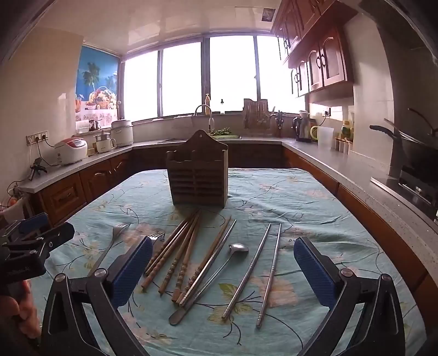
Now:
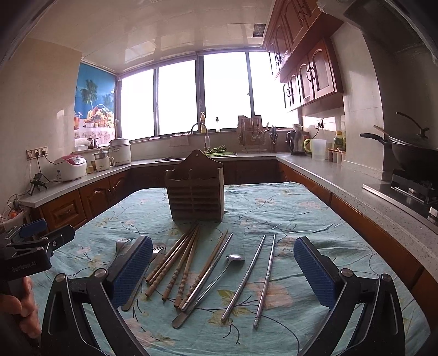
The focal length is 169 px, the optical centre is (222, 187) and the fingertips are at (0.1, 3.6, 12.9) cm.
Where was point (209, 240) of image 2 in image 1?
[211, 227]
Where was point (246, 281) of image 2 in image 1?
[249, 275]
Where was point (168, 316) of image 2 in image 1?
[165, 311]
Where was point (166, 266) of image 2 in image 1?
[164, 254]
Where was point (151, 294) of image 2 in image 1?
[147, 286]
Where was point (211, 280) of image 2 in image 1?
[212, 272]
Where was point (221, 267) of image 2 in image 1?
[223, 258]
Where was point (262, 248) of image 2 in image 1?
[267, 238]
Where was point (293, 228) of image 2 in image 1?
[299, 218]
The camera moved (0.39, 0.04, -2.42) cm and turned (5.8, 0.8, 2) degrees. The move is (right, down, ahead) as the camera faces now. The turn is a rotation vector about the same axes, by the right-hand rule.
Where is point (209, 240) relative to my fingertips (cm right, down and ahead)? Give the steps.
Same point in image 1: (211, 227)
Lens distortion: small
Corrected for the turn = (211, 227) rotated by (-5.8, -0.8, -2) degrees = (210, 246)
Disparity in y = 246 - 240 = 6 px, too small to triangulate
Depth ≈ 32.6 cm
Right of the camera ≈ -2.6 cm
Down from the camera ≈ 10.7 cm
From the fingertips = (right, down, depth) - fingertips = (-2.6, 10.7, 32.6) - (0.1, 3.6, 12.9) = (-2.7, 7.1, 19.7) cm
Would the fingertips close on that exact spot? no
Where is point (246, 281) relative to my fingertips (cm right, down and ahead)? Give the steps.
Same point in image 1: (249, 275)
Lens distortion: too large to triangulate
Depth ≈ 21.4 cm
Right of the camera ≈ 3.5 cm
Down from the camera ≈ 13.5 cm
From the fingertips = (right, down, depth) - fingertips = (3.5, 13.5, 21.4) - (0.1, 3.6, 12.9) = (3.4, 9.9, 8.5) cm
Would the fingertips close on that exact spot? no
